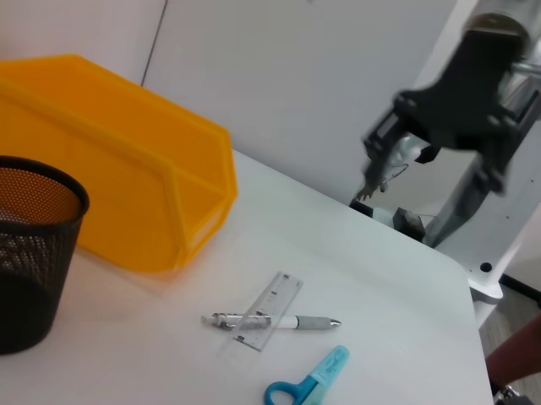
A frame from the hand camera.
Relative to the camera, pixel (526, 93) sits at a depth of 176.1 cm.
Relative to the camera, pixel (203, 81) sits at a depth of 84.1 cm.
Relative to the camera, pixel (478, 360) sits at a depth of 56.1 cm.
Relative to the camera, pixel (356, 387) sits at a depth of 44.1 cm.
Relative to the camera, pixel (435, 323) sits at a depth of 59.3 cm.
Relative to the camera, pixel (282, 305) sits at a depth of 49.8 cm.
